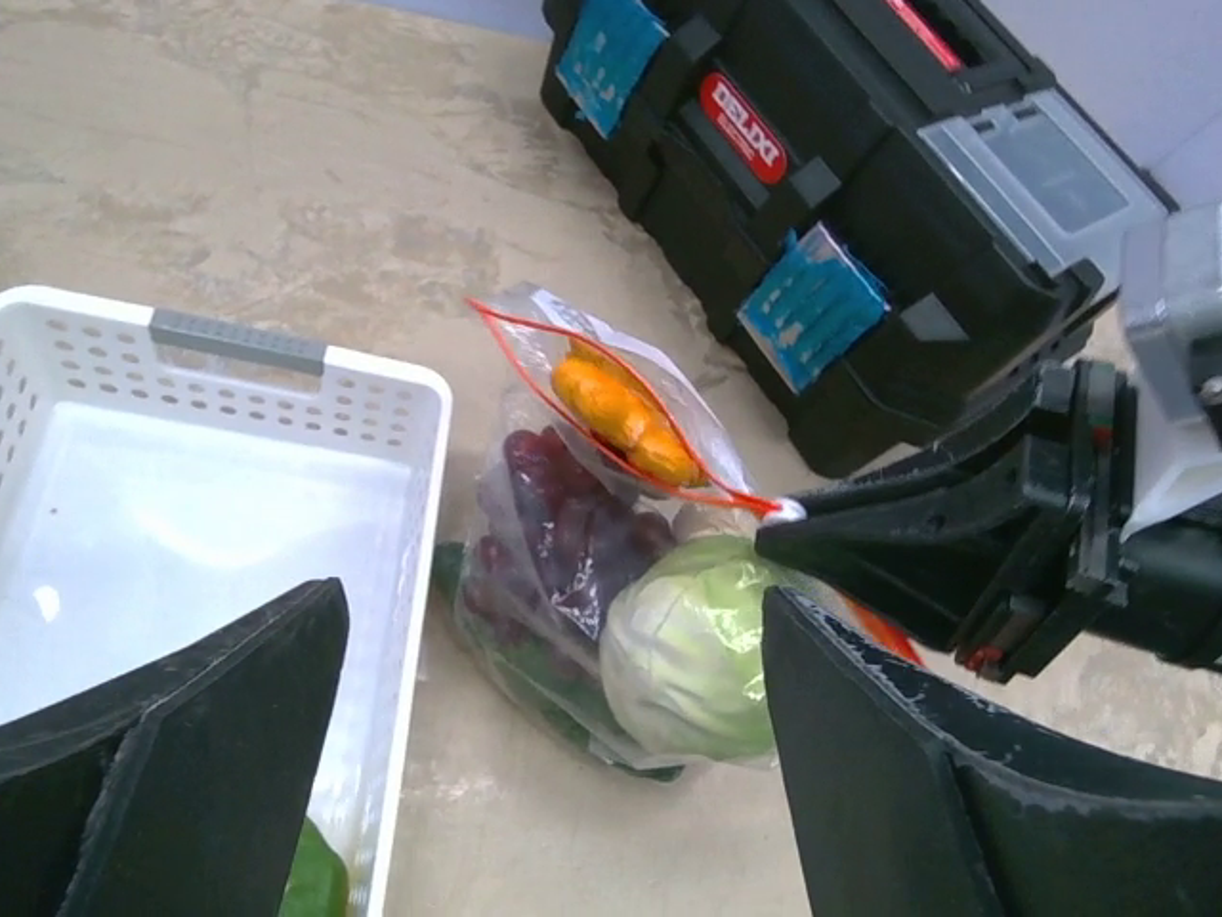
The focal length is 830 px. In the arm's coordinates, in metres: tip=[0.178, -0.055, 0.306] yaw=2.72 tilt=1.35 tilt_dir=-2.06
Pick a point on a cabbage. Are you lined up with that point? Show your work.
Cabbage: pixel (680, 640)
Going straight down, the gripper lands at: (402, 794)
Error right in the image: about 0.089 m
Error up in the image: about 0.042 m
Image right, in the arm's axes = (cos(yaw), sin(yaw)) = (cos(2.72), sin(2.72)) = (-0.912, 0.409)
Image up, in the arm's axes = (-sin(yaw), cos(yaw)) = (-0.409, -0.912)
Move = error right * image right + error up * image up = 0.089 * (-0.912, 0.409) + 0.042 * (-0.409, -0.912) = (-0.098, -0.002) m
New position = tip + move = (0.178, -0.055) + (-0.098, -0.002) = (0.080, -0.057) m
Distance to move = sqrt((-0.098)^2 + (-0.002)^2) = 0.098 m
Lined up (within 0.02 m)? 0.098 >= 0.02, so no
